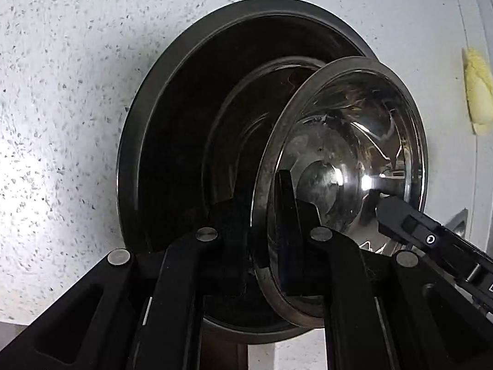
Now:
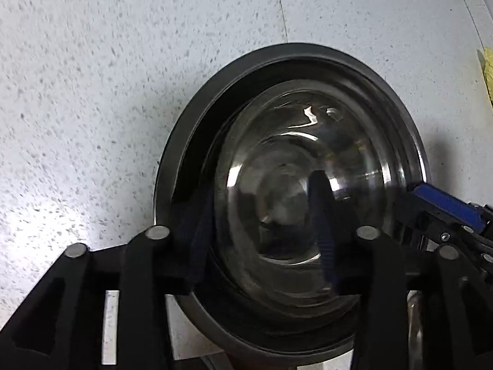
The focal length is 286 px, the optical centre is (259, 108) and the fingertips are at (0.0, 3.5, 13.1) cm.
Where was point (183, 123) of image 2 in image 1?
[159, 68]
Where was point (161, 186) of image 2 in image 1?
[129, 136]
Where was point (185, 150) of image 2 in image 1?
[159, 99]
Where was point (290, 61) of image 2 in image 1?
[287, 19]
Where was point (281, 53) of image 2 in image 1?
[276, 7]
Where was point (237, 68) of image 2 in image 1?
[225, 16]
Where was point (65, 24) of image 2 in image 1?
out of view
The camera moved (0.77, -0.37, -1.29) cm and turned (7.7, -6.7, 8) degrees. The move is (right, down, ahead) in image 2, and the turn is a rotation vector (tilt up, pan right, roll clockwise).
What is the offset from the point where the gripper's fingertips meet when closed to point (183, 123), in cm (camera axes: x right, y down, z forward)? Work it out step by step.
In image 1: (159, 68)
Lens distortion: too large to triangulate
Estimated depth ≈ 12.0 cm
Right of the camera = (x − centre x) × depth / focal length = (183 − 259) × 12.0 / 286 = -3.2 cm
Down from the camera = (y − centre y) × depth / focal length = (123 − 108) × 12.0 / 286 = 0.6 cm
Offset = (right, down, depth) − fingertips = (-3.2, 0.6, 12.0) − (0.0, 3.5, 13.1) = (-3.2, -2.9, -1.1) cm
Between the fingers? no
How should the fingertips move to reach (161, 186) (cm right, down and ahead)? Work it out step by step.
In image 1: (129, 136)
Lens distortion: too large to triangulate
Estimated depth ≈ 10.9 cm
Right of the camera ≈ -4.0 cm
Down from the camera ≈ 3.2 cm
Offset = (right, down, depth) − fingertips = (-4.0, 3.2, 10.9) − (0.0, 3.5, 13.1) = (-4.0, -0.3, -2.2) cm
Between the fingers? maybe
